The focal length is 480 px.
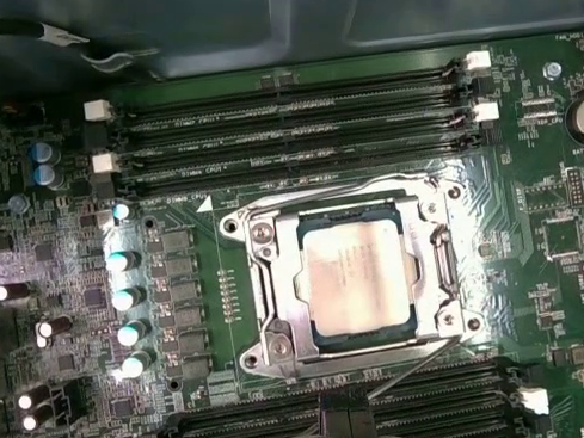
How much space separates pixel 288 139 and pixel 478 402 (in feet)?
0.440

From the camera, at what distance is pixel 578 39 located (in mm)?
202

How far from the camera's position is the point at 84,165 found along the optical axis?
19.5 centimetres

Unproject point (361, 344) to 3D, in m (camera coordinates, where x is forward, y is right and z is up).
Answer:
(0.191, 0.028, -0.051)

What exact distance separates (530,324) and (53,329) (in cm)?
19.3

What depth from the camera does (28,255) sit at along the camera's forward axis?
0.193 m

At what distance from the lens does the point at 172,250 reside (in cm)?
18.9

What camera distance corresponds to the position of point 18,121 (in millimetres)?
196

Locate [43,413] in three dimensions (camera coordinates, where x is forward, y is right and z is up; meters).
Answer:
(0.183, -0.095, -0.074)

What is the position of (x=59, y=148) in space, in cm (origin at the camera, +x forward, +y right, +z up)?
(19.5, -9.4, 2.8)

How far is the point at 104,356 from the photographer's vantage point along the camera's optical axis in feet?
0.631

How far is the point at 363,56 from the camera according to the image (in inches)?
7.77

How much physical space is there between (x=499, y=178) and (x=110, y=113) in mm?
159

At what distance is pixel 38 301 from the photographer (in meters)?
0.192

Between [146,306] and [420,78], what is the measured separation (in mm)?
146

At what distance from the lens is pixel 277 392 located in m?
0.193

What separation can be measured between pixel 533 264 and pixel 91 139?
186mm

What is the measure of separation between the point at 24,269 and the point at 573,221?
0.230 metres
